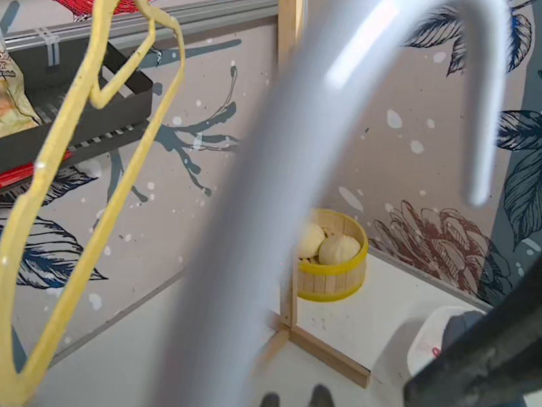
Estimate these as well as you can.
Is pixel (x=25, y=279) nearer to the camera than pixel (x=479, y=305), or the other way round?
=> Should be pixel (x=25, y=279).
In terms of depth, which comes first from the camera: pixel (x=82, y=34) or pixel (x=439, y=305)?
=> Pixel (x=82, y=34) is in front.
Calculate the distance from pixel (x=439, y=305) to pixel (x=82, y=34). (in meters)
=> That's roughly 0.647 m.
is pixel (x=352, y=387) further away than 0.3 m from cam
=> Yes
Quick one: depth of pixel (x=9, y=181)? (in meters)
=> 0.417 m or so.
Guess how far pixel (x=143, y=227) is from the lens. (in meters)
=> Looks like 0.776 m.
